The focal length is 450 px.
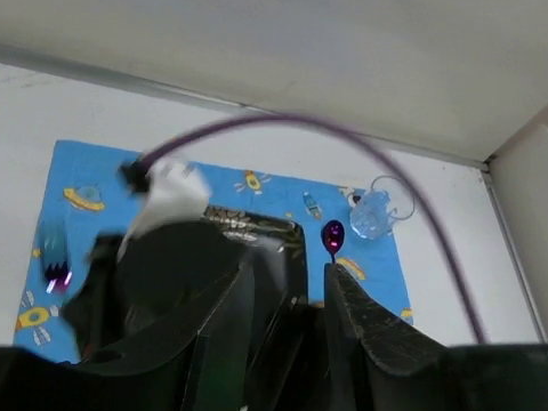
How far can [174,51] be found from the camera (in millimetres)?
729

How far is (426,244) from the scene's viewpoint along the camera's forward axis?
2.656 ft

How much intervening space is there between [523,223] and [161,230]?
923 millimetres

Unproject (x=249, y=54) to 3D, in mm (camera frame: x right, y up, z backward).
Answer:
(-39, 247, -742)

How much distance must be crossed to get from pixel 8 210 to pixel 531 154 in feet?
3.204

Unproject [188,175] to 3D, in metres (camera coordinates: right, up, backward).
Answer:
(-0.058, 0.021, -0.312)

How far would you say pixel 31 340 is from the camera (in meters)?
0.510

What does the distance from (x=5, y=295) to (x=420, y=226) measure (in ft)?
2.176

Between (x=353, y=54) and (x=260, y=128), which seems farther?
(x=260, y=128)

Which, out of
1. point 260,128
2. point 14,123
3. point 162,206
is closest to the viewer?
point 162,206

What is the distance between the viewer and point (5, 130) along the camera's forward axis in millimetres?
630

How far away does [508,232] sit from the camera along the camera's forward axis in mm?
928

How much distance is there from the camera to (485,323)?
0.766 m

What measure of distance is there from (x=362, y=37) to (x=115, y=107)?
16.10 inches

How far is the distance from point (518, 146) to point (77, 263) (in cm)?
92.0

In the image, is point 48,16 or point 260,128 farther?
point 260,128

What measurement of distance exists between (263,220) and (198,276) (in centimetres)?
47.2

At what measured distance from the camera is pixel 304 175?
0.788m

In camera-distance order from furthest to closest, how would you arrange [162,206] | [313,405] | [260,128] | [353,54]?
1. [260,128]
2. [353,54]
3. [162,206]
4. [313,405]

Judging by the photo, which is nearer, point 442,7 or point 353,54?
point 442,7

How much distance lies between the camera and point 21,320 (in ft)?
1.696

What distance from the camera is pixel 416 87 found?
830mm

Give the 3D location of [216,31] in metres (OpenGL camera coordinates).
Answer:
(-0.088, 0.267, -0.702)
